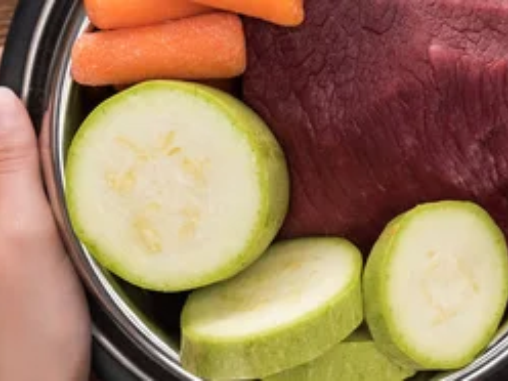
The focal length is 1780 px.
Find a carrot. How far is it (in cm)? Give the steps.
Pixel: (162, 52)
Edges: (72, 62), (244, 44)
Size in pixels = √((244 - 72)² + (62 - 44)²) = 173 px
Real size ≈ 7.1 cm
Distance from the camera = focal length · real size / size in pixels = 1780 · 7.1 / 173 = 73.1 cm
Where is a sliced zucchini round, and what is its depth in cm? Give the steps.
Pixel: (175, 185)
Edges: (66, 168), (287, 201)
Size in pixels = √((287 - 66)² + (201 - 168)²) = 223 px
Real size ≈ 8.9 cm
Distance from the camera = focal length · real size / size in pixels = 1780 · 8.9 / 223 = 71.0 cm
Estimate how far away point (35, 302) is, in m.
0.758
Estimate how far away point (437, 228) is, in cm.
71.6
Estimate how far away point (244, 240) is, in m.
0.711
